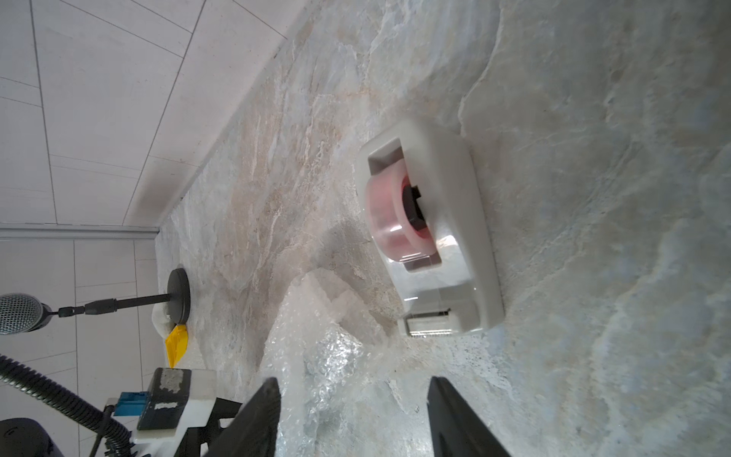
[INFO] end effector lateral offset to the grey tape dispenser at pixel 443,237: Right: 5 cm.
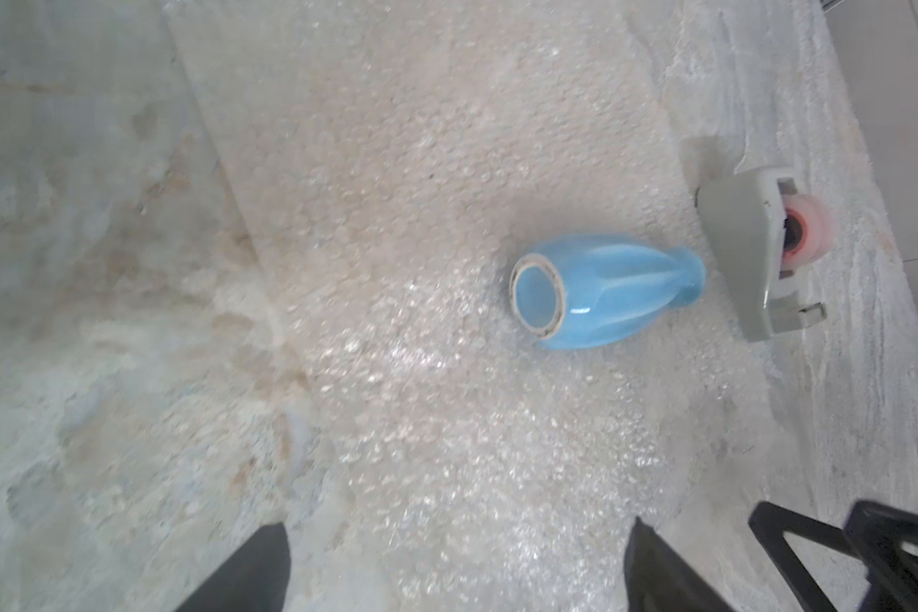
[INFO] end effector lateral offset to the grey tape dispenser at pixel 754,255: Right: 20 cm.
